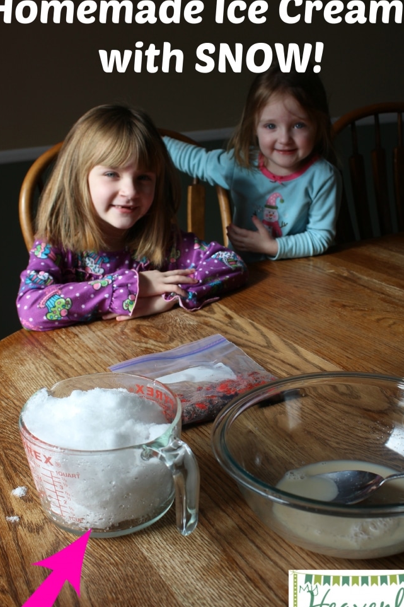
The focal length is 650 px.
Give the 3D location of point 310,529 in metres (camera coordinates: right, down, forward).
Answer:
(0.09, 0.18, 0.51)

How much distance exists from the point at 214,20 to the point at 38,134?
76 cm

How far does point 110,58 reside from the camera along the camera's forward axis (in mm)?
2225

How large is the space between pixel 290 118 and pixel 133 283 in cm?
62

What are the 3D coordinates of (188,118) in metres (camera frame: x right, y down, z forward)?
(-0.05, -0.68, 2.42)

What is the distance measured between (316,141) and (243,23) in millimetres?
1094

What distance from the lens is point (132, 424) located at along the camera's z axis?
566 millimetres

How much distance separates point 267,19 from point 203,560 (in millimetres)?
2326

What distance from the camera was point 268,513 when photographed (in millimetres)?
533

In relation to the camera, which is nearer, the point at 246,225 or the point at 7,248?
the point at 246,225

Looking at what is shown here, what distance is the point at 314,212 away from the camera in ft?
5.04

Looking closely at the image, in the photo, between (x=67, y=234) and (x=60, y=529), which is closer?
(x=60, y=529)

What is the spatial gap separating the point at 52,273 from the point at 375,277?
1.97 feet

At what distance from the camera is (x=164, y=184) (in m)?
1.32

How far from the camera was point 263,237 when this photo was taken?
4.64 ft

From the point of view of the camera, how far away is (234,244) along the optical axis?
149 cm

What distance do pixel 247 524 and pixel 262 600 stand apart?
3.4 inches

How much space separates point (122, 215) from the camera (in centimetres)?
124

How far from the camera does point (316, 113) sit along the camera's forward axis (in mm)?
1500

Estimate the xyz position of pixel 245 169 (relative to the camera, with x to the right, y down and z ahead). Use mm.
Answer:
(106, -326, 1596)

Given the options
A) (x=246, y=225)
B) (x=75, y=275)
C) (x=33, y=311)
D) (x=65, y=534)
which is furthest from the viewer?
(x=246, y=225)

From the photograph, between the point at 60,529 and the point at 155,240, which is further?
the point at 155,240

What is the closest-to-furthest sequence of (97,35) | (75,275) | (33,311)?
(33,311) → (75,275) → (97,35)
